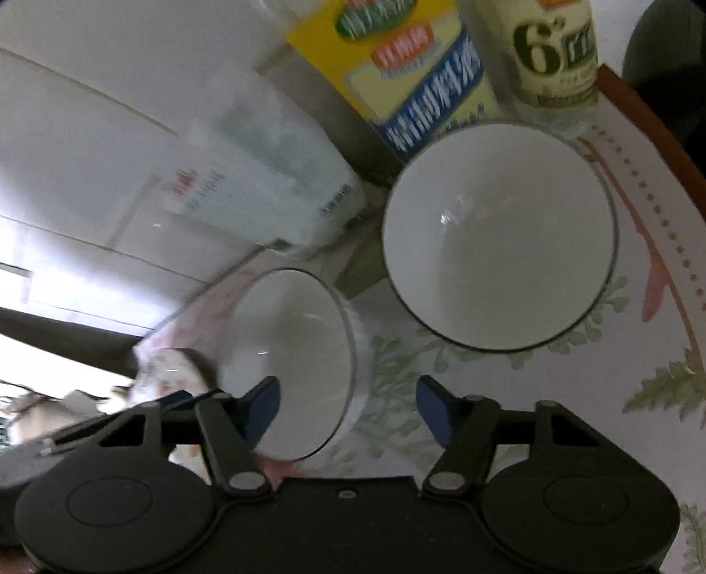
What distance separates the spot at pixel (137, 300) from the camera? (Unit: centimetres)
38.1 centimetres
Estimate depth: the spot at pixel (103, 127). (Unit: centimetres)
17.6 centimetres
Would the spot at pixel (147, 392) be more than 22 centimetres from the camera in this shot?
Yes
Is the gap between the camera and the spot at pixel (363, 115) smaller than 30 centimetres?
Yes
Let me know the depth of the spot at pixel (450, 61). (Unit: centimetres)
15.3 centimetres
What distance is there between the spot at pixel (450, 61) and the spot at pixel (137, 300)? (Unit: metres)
0.432 metres
